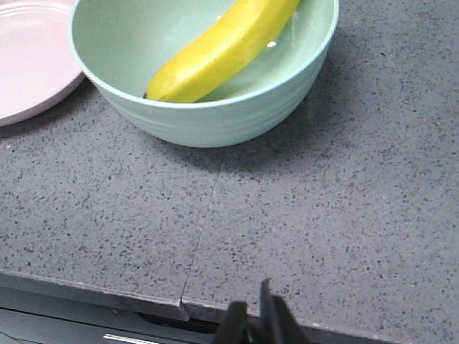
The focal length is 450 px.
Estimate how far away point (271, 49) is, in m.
0.41
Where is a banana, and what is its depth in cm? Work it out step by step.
Location: (222, 51)
Endpoints: (206, 30), (240, 69)
Span in the image = sqrt((240 - 206)^2 + (69 - 30)^2) = 52 px
Real span: about 4.0 cm
Distance = focal length * real span / span in the image = 450 * 4.0 / 52 = 34.6 cm
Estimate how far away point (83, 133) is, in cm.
40.0
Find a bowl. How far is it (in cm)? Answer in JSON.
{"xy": [121, 40], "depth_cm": 37.8}
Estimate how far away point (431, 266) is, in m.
0.32
